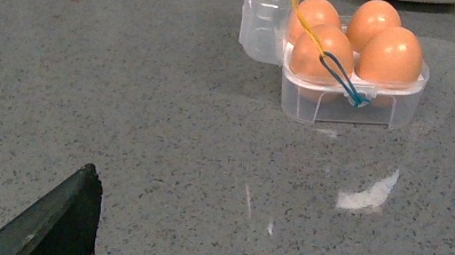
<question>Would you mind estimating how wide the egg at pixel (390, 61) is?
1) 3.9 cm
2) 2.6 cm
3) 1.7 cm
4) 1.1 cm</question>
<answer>1</answer>
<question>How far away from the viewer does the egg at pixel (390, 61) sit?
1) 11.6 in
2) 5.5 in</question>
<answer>1</answer>
